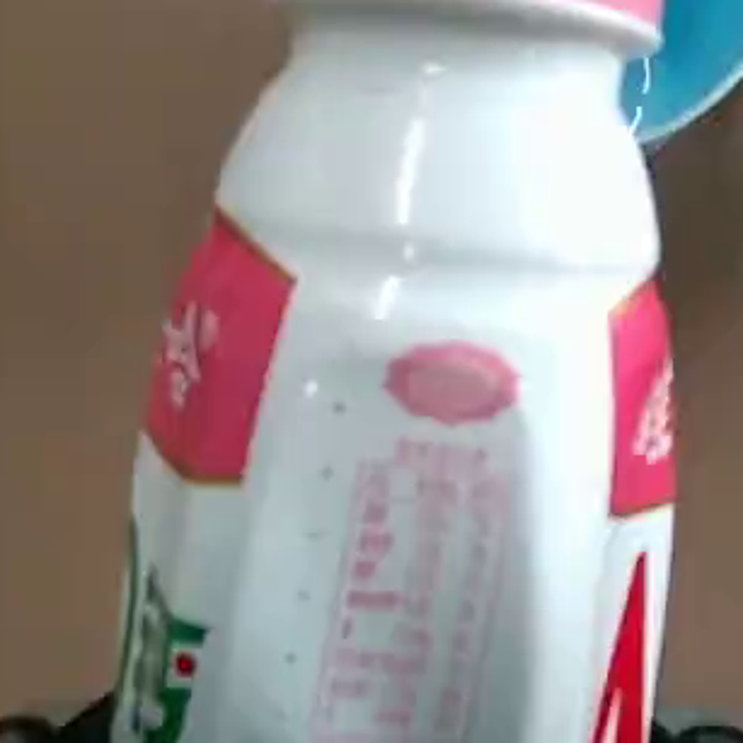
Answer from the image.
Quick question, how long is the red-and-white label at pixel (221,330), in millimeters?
23 millimeters, roughly.
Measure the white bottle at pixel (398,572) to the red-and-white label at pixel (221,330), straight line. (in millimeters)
27 millimeters
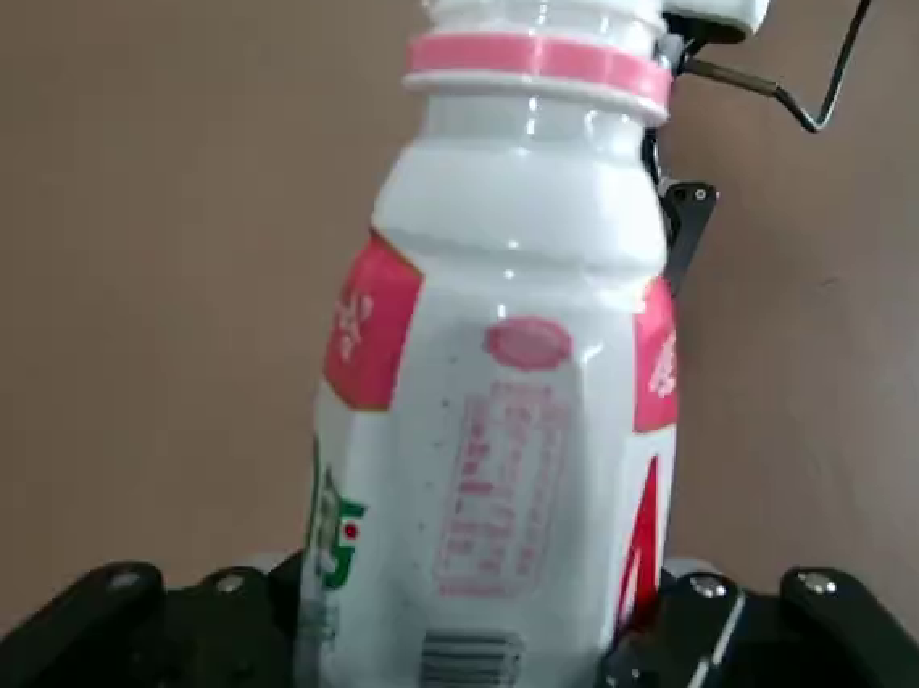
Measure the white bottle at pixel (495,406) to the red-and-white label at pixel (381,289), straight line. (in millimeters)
23 millimeters
